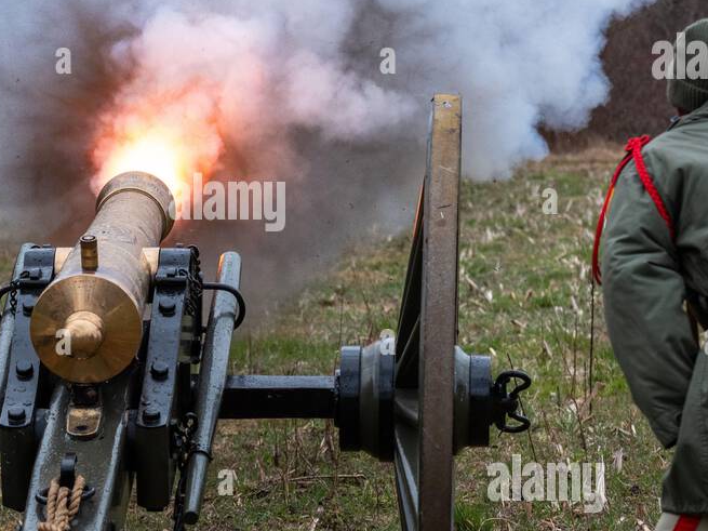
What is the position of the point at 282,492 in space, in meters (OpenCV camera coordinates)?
(-0.29, 0.91, 6.56)

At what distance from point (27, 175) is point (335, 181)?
1.49m

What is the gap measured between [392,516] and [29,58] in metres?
2.72

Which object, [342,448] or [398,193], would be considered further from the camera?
[398,193]

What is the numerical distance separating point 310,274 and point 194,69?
1.88 m

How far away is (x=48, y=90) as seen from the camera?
742 cm

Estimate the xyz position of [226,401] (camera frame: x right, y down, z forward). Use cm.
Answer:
(-38, 41, 489)

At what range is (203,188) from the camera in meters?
6.97

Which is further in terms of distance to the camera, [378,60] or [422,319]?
[378,60]

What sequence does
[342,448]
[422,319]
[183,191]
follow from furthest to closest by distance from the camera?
1. [183,191]
2. [342,448]
3. [422,319]

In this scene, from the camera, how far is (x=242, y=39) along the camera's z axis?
23.1 feet

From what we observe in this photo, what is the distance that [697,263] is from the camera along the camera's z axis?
404 cm

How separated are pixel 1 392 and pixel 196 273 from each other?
0.78m

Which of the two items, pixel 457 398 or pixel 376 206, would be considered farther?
pixel 376 206

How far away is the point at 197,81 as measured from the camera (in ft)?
23.2

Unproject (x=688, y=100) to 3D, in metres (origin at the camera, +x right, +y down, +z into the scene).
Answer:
(0.86, -0.43, 4.29)

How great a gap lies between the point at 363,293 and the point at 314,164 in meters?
2.98

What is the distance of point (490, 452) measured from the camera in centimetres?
710

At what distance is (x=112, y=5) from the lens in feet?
23.6

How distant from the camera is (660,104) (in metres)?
21.4

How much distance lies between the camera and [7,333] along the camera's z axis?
447 centimetres

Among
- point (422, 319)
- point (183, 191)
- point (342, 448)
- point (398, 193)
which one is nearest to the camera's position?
point (422, 319)

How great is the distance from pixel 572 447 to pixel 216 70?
2208mm
